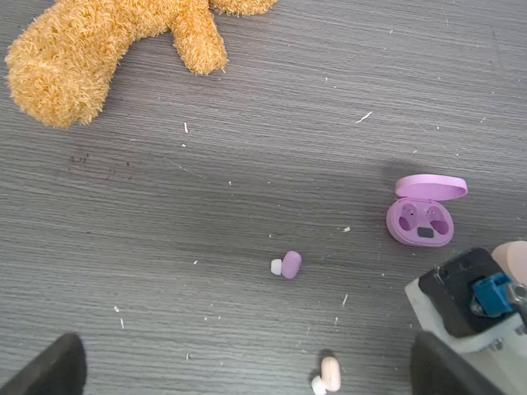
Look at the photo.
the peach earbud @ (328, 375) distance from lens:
26 centimetres
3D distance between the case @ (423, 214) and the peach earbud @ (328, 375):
16 centimetres
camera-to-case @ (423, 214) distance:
31 centimetres
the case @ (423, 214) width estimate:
5 centimetres
